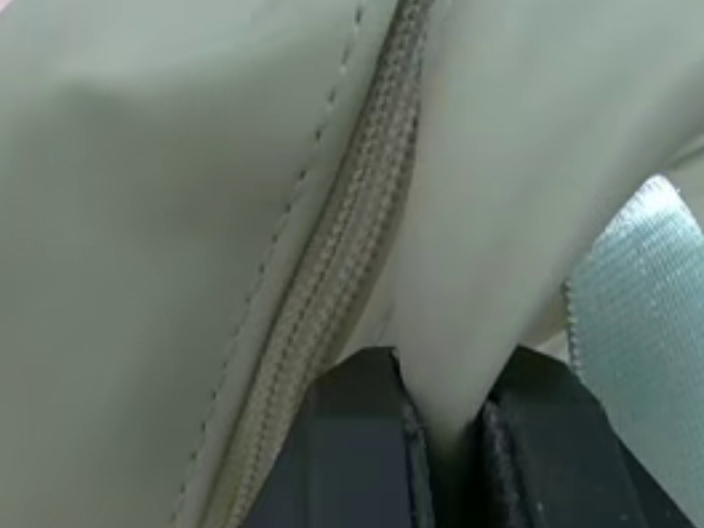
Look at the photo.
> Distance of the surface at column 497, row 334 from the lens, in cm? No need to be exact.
Approximately 9 centimeters.
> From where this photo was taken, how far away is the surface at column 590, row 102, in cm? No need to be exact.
Approximately 9 centimeters.
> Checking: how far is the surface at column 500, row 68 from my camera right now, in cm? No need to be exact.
Approximately 9 centimeters.
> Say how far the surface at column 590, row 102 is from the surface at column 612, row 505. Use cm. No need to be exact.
Approximately 4 centimeters.
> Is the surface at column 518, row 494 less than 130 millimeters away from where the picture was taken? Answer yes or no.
Yes.
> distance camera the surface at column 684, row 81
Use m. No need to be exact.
Approximately 0.09 meters.
